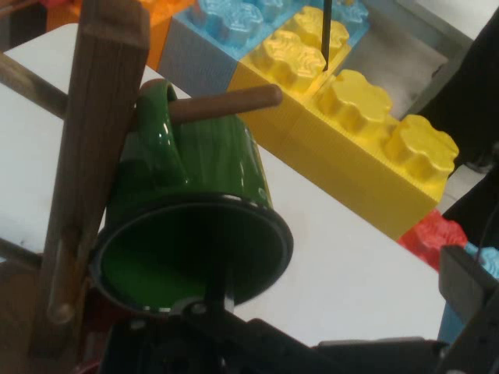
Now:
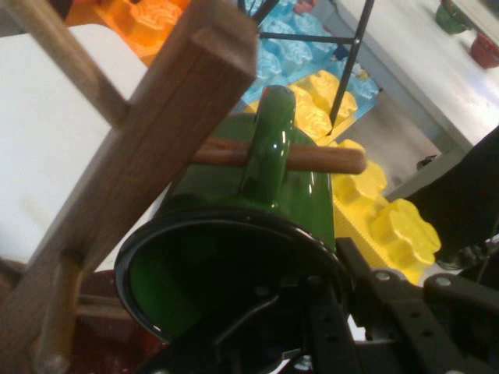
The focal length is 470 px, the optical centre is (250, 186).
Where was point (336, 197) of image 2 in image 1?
[343, 130]
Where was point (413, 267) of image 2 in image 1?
[435, 178]
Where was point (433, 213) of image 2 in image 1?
[445, 120]
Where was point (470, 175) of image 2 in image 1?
[474, 73]
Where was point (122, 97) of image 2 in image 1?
[60, 92]
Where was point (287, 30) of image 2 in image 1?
out of view
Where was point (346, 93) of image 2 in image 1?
[334, 23]
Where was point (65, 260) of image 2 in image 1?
[65, 236]
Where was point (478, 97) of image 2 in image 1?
out of view
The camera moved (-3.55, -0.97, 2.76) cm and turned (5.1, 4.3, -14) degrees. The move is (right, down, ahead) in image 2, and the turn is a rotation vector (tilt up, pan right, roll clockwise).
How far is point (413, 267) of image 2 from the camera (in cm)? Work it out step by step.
Same point in image 1: (435, 178)
Lens distortion: small
Corrected for the turn = (435, 178) rotated by (-5.1, -4.3, 14) degrees = (388, 259)
Shift in x = 388 - 413 = -25 px
Pixels from centre = 388 - 250 = 138 px
Depth = (focal length * move right - pixels from centre * move ahead) / shift = (470 * (-3.55) - 138 * 2.76) / (-25) = (-1668.5 - 380.88) / (-25) = -2049.38 / (-25) = 82.0 cm
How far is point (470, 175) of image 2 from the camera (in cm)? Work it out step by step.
Same point in image 1: (474, 73)
Lens distortion: small
Corrected for the turn = (474, 73) rotated by (-5.1, -4.3, 14) degrees = (445, 169)
Shift in x = 445 - 470 = -25 px
Pixels from centre = 445 - 250 = 195 px
Depth = (focal length * move right - pixels from centre * move ahead) / shift = (470 * (-3.55) - 195 * 2.76) / (-25) = (-1668.5 - 538.2) / (-25) = -2206.7 / (-25) = 88.3 cm
